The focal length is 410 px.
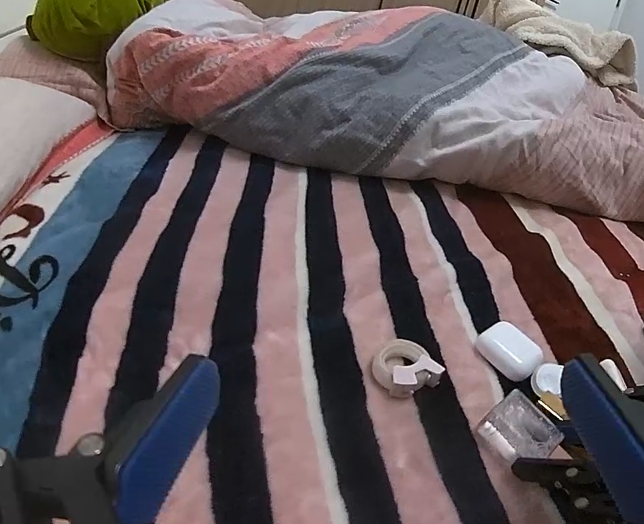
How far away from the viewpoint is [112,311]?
0.28 metres

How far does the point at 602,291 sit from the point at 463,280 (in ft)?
0.55

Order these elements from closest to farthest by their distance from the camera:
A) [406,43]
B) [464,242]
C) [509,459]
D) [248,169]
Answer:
[509,459] < [464,242] < [248,169] < [406,43]

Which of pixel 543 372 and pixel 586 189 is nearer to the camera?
pixel 543 372

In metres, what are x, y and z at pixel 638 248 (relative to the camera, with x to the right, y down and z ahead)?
(0.431, -0.013, 0.440)

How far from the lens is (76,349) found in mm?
246

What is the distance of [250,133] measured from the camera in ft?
1.57

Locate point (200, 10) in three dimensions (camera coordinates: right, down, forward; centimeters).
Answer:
(-19.2, -35.6, 49.6)

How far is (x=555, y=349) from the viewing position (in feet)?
0.99

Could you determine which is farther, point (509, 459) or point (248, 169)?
point (248, 169)

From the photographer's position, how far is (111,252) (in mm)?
323

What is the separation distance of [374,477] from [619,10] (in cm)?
342.6

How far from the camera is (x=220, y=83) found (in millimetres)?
446

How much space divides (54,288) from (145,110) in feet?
1.01

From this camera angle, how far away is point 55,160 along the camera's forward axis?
0.40 metres

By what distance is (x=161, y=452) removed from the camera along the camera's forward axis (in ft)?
0.27

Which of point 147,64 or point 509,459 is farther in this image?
point 147,64

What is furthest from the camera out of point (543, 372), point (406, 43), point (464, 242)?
point (406, 43)

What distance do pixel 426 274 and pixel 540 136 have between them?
270 mm

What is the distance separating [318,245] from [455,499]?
0.807ft

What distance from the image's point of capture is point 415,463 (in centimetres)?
22.6

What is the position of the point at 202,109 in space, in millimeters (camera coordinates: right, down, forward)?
(-152, -183, 464)

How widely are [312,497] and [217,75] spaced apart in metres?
0.44
